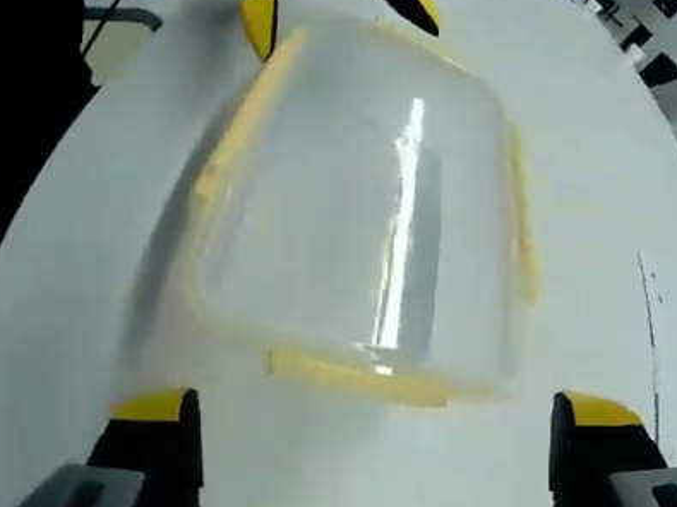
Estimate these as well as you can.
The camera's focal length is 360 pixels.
From this vantage point, how far off is the surface at (652, 218)?
Close to 39.9 cm.
Find which of the surface at (449, 165) and the surface at (139, 105) lies farther from the camera.
That would be the surface at (449, 165).
Is the surface at (232, 309) or the surface at (180, 14) the nearer one?
It's the surface at (232, 309).
Compute the depth of the surface at (494, 202) in camera coordinates.
Approximately 27.7 cm.
What distance separates the surface at (599, 144) from the camera?
The depth is 41.6 cm.
How distant is the surface at (139, 105) from the surface at (232, 309)?
It comes to 15.9 cm.
